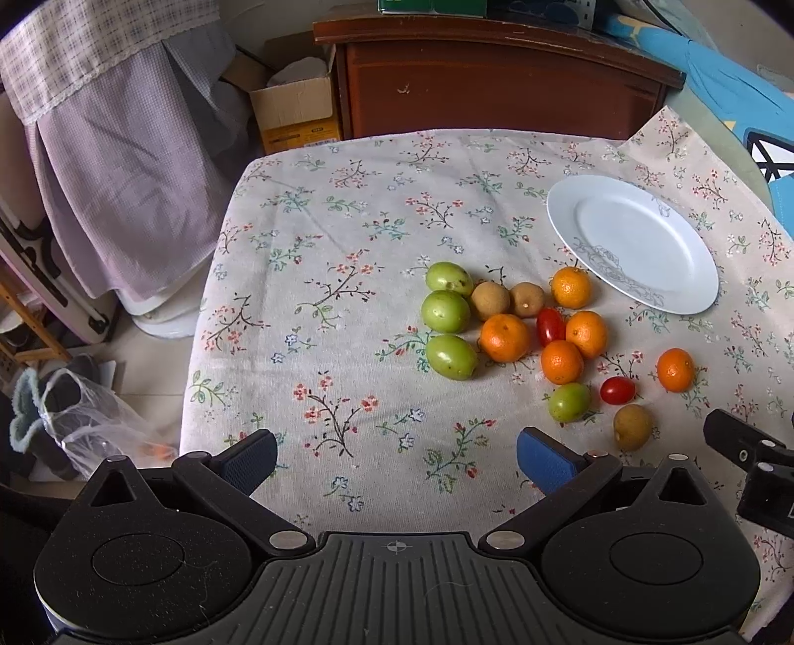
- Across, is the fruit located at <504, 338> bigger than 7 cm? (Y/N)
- N
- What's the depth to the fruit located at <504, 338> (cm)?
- Its depth is about 22.9 cm.
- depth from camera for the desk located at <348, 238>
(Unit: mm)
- Approximately 315 mm.
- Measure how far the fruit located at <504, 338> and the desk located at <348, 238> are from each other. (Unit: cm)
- It comes to 16.6 cm.
